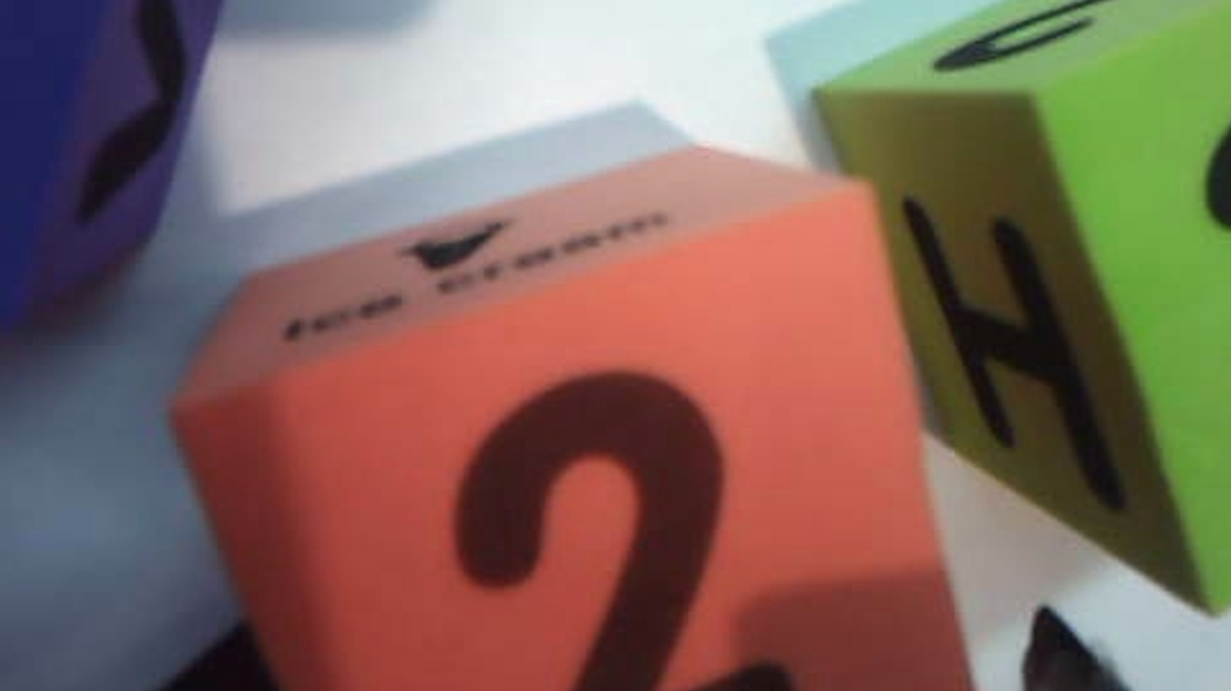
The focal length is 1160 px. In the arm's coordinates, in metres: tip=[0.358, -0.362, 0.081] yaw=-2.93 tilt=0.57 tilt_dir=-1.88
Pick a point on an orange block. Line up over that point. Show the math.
Orange block: pixel (584, 518)
Spot straight below the gripper: (658, 650)
Gap right in the image ≈ -0.008 m
Gap up in the image ≈ 0.015 m
Image right, in the arm's axes = (cos(yaw), sin(yaw)) = (cos(-2.93), sin(-2.93)) = (-0.978, -0.210)
Image up, in the arm's axes = (-sin(yaw), cos(yaw)) = (0.210, -0.978)
Move = gap right × image right + gap up × image up = -0.008 × (-0.978, -0.210) + 0.015 × (0.210, -0.978) = (0.011, -0.013) m
Target = tip + move = (0.358, -0.362) + (0.011, -0.013) = (0.369, -0.375) m
Length of the move = √(0.011² + (-0.013)²) = 0.017 m
Lined up already (within 0.02 m)? 0.017 < 0.02, so yes
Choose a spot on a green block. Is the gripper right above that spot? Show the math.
Green block: pixel (1211, 287)
Spot straight below the gripper: (658, 650)
Gap right in the image ≈ 0.043 m
Gap up in the image ≈ 0.031 m
Image right, in the arm's axes = (cos(yaw), sin(yaw)) = (cos(-2.93), sin(-2.93)) = (-0.978, -0.210)
Image up, in the arm's axes = (-sin(yaw), cos(yaw)) = (0.210, -0.978)
Move = gap right × image right + gap up × image up = 0.043 × (-0.978, -0.210) + 0.031 × (0.210, -0.978) = (-0.036, -0.039) m
Target = tip + move = (0.358, -0.362) + (-0.036, -0.039) = (0.322, -0.401) m
Length of the move = √((-0.036)² + (-0.039)²) = 0.053 m
Lined up (within 0.02 m)? 0.053 ≥ 0.02, so no
